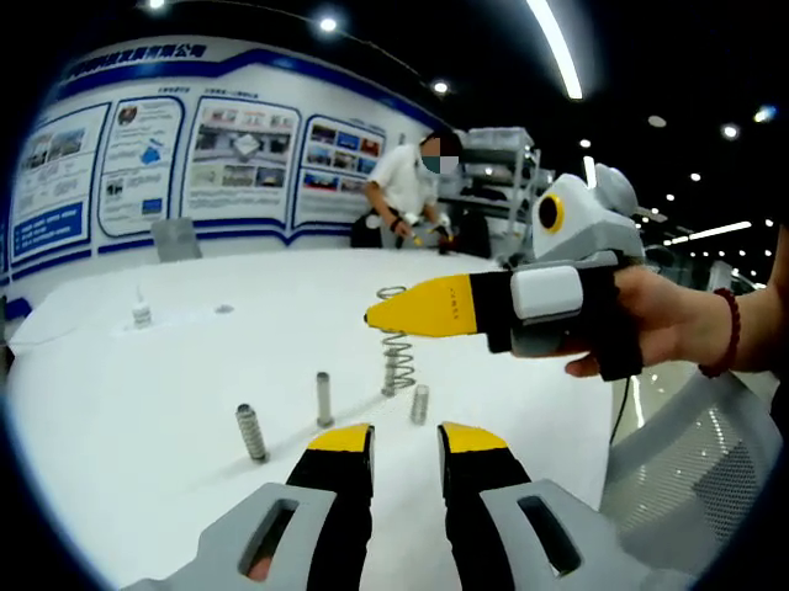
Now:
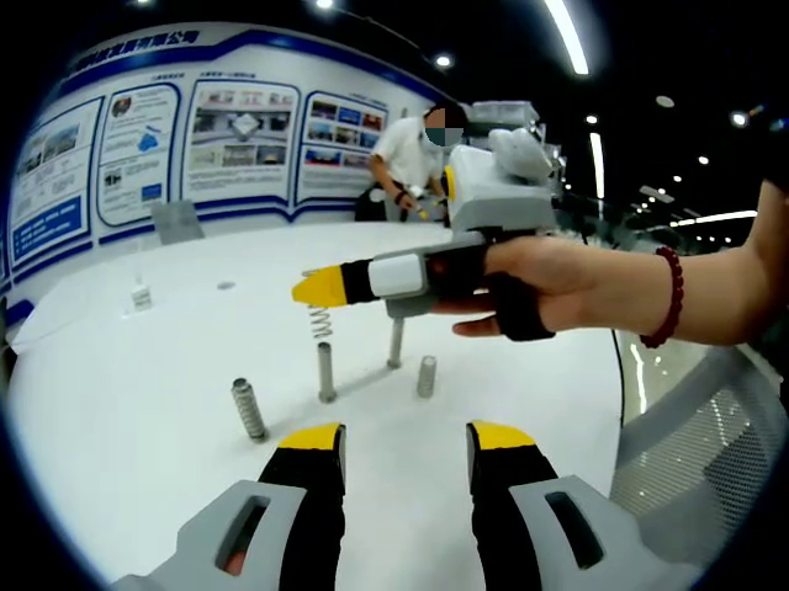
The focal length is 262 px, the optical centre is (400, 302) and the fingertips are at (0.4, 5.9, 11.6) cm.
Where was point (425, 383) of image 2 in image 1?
[419, 411]
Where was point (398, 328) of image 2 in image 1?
[392, 359]
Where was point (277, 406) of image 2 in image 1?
[278, 431]
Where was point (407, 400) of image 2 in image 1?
[401, 427]
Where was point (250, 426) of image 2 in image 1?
[252, 448]
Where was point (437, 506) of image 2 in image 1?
[424, 525]
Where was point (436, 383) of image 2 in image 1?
[429, 410]
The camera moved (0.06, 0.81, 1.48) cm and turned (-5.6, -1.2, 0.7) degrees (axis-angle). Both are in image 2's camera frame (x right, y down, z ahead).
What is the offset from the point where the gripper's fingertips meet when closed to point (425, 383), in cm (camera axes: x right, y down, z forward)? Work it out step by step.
Same point in image 1: (419, 411)
Lens distortion: small
Corrected for the turn = (419, 411) rotated by (5.6, 1.2, -0.7) degrees = (425, 382)
Disparity in y = 382 - 383 = -1 px, too small to triangulate
Depth ≈ 24.5 cm
Right of the camera ≈ 2.4 cm
Down from the camera ≈ 7.9 cm
Offset = (right, down, depth) - fingertips = (2.4, 7.9, 24.5) - (0.4, 5.9, 11.6) = (2.0, 2.0, 12.9) cm
Would the fingertips close on that exact spot? no
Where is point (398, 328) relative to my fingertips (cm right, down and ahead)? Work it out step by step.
Same point in image 1: (392, 359)
Lens distortion: small
Corrected for the turn = (392, 359) rotated by (5.6, 1.2, -0.7) degrees = (398, 333)
Disparity in y = 333 - 328 = 5 px, too small to triangulate
Depth ≈ 25.7 cm
Right of the camera = (x - centre x) * depth / focal length = (398 - 400) * 25.7 / 262 = -0.2 cm
Down from the camera = (y - centre y) * depth / focal length = (328 - 302) * 25.7 / 262 = 2.6 cm
Offset = (right, down, depth) - fingertips = (-0.2, 2.6, 25.7) - (0.4, 5.9, 11.6) = (-0.6, -3.3, 14.1) cm
Would the fingertips close on that exact spot? no
